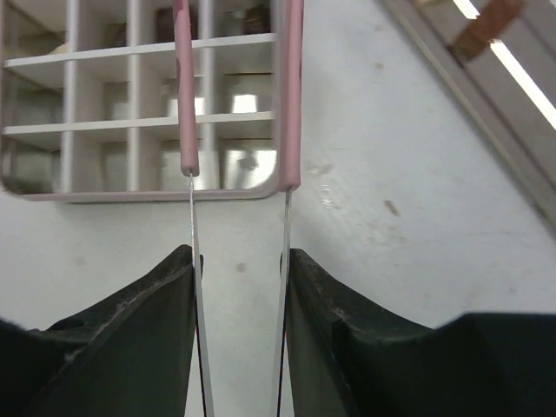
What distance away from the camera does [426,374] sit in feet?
0.135

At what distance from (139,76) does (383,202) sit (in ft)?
0.582

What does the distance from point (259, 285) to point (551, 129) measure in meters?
0.214

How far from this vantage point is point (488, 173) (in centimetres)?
25.5

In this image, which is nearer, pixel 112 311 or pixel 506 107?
pixel 112 311

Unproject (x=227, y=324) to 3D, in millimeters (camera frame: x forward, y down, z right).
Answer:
(265, 82, -36)

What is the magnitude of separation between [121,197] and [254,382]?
0.513 feet

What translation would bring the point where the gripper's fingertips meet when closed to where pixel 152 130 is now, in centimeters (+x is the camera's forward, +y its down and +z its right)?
(8.2, -6.7, -6.4)

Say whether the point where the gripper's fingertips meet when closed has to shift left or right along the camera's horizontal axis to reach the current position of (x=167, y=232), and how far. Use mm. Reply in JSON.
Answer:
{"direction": "left", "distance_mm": 66}

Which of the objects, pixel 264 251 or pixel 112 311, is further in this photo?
pixel 264 251

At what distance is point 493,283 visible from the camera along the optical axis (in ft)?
0.826

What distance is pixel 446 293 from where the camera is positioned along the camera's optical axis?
254 millimetres

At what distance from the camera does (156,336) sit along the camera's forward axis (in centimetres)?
7.6

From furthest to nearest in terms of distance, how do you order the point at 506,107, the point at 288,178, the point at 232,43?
the point at 506,107, the point at 232,43, the point at 288,178

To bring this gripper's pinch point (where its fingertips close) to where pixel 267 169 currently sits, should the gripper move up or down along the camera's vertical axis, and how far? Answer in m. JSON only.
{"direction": "up", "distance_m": 0.045}

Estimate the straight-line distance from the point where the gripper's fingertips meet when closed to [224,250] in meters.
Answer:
0.122

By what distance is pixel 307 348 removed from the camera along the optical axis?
89 millimetres

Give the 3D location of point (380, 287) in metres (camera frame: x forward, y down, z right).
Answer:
(0.258, 0.052, 0.067)

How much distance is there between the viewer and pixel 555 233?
24.9 cm

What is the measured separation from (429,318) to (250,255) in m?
0.125

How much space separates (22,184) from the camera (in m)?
0.242

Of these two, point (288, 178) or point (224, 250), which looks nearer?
point (288, 178)

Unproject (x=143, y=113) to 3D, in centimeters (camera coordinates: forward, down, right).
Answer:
(23.1, -6.0, -8.5)

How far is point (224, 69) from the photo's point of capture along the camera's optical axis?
0.832 ft

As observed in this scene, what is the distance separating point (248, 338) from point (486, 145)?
0.204 meters

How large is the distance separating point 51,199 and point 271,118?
14.9cm

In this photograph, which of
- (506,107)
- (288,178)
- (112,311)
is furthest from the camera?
(506,107)
